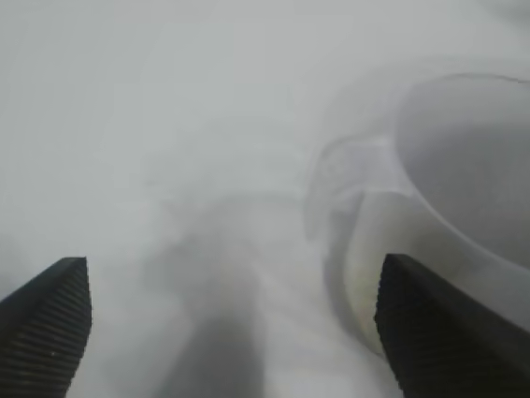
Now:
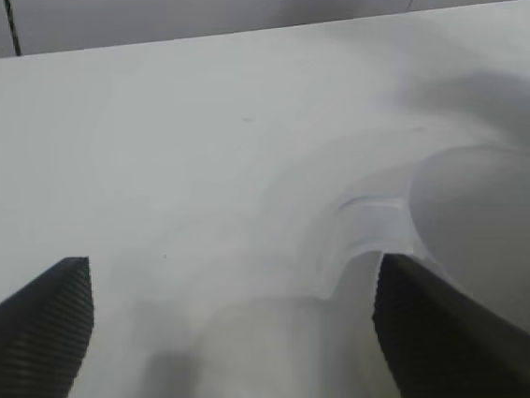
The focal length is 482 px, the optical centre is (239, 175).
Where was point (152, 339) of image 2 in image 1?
[237, 156]
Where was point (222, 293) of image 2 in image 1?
[301, 142]
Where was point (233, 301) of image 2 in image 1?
[308, 149]
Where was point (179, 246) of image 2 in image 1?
[277, 102]
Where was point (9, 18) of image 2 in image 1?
out of view
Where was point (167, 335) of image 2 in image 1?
[249, 157]
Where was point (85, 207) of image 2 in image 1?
[211, 59]
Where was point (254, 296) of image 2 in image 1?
[327, 150]
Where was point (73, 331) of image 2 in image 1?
on the gripper
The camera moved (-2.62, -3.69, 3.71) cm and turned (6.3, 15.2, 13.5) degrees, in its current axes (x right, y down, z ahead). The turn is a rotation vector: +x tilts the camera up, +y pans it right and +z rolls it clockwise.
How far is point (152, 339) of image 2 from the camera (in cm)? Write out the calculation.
Match in image 1: (237, 156)
Lens distortion: small
With the camera's turn undone = (237, 156) rotated by (-6.3, -15.2, -13.5) degrees = (109, 226)
Parallax in y = 226 - 339 = -113 px
Pixels from centre = 226 - 175 = 51 px
Depth = (focal length * move down - pixels from centre * move ahead) / parallax = (482 * (-3.69) - 51 * 3.71) / (-113) = (-1778.58 - 189.21) / (-113) = -1967.79 / (-113) = 17.4 cm
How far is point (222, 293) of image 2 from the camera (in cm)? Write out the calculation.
Match in image 1: (301, 142)
Lens distortion: small
With the camera's turn undone = (301, 142) rotated by (-6.3, -15.2, -13.5) degrees = (170, 196)
Parallax in y = 196 - 293 = -97 px
Pixels from centre = 196 - 175 = 21 px
Depth = (focal length * move down - pixels from centre * move ahead) / parallax = (482 * (-3.69) - 21 * 3.71) / (-97) = (-1778.58 - 77.91) / (-97) = -1856.49 / (-97) = 19.1 cm
